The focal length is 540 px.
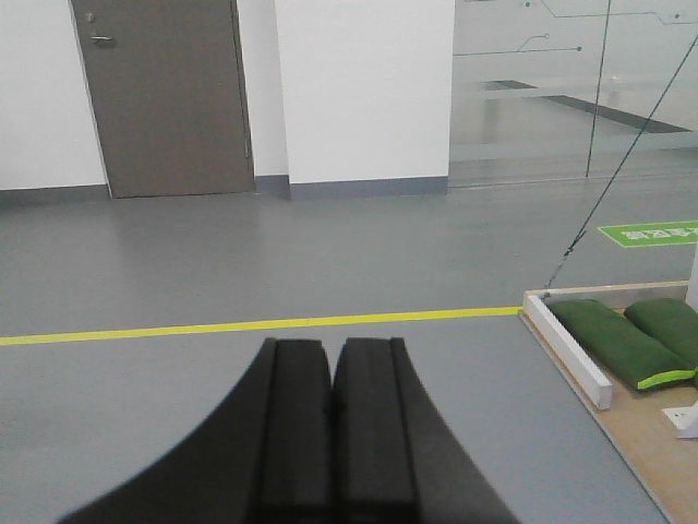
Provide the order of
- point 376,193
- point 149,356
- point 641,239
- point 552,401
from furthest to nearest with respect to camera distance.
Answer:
point 376,193 → point 641,239 → point 149,356 → point 552,401

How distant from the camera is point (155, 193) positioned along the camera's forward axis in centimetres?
336.7

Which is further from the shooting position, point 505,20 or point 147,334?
point 505,20

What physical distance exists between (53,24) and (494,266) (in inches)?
105.74

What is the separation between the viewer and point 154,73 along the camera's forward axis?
3114mm

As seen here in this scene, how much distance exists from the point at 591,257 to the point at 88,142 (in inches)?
110.52

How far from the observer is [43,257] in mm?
2546

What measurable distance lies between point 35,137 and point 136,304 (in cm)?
175.3

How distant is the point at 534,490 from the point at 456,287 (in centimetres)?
95.5

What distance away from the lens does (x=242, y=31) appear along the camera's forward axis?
3.044m

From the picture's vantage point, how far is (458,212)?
283.3cm

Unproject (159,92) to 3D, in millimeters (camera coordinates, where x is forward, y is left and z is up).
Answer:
(3150, 1018, 847)

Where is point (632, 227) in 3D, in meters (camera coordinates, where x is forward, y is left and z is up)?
(2.550, -1.405, 0.046)

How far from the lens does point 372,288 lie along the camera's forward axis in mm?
2081

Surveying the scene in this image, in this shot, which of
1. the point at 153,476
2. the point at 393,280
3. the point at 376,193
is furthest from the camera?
the point at 376,193

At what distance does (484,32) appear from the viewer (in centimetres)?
295.7

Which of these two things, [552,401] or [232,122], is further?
[232,122]

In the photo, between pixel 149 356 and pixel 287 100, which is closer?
pixel 149 356

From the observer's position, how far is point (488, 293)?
2011 mm

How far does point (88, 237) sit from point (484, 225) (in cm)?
199.6

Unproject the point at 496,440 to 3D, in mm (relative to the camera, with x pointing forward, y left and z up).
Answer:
(1317, -396, -496)

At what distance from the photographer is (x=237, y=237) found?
2.651 m

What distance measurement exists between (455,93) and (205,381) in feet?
7.209
